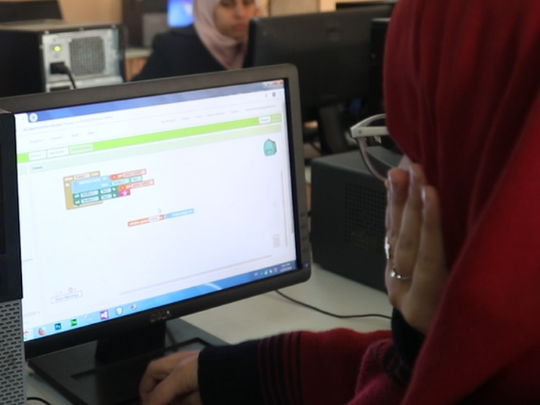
What's the distance to the monitor stand at (115, 363) from the camera position?

Approximately 1.99 m.

Work out how far the cable at (334, 314) is from the monitor stand at (115, 363).

Approximately 0.43 m.

